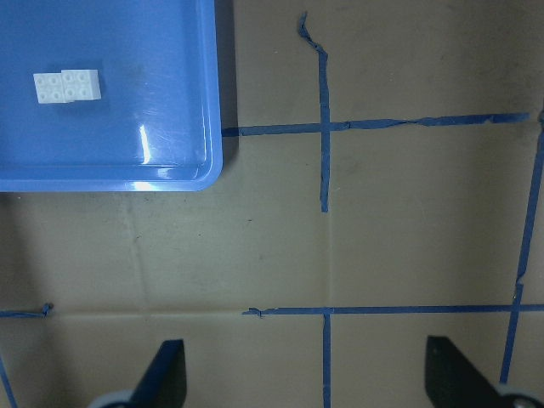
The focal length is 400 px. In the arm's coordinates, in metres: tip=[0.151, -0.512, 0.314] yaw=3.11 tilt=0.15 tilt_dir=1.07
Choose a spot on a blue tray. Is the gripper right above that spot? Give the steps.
Blue tray: at (150, 136)
Going straight down, the gripper lands at: (302, 186)
Offset right in the image: about -0.178 m
Offset up in the image: about 0.062 m
Image right, in the arm's axes = (cos(yaw), sin(yaw)) = (cos(3.11), sin(3.11)) = (-1.000, 0.032)
Image up, in the arm's axes = (-sin(yaw), cos(yaw)) = (-0.032, -1.000)
Move = offset right * image right + offset up * image up = -0.178 * (-1.000, 0.032) + 0.062 * (-0.032, -1.000) = (0.176, -0.068) m
Goal = tip + move = (0.151, -0.512) + (0.176, -0.068) = (0.327, -0.580) m
Distance to move = sqrt(0.176^2 + (-0.068)^2) = 0.189 m
Lined up (within 0.02 m)? 0.189 >= 0.02, so no
